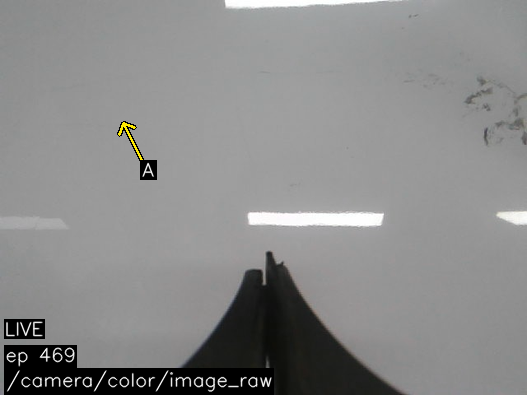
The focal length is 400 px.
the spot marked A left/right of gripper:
left
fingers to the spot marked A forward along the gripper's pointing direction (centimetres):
24.6
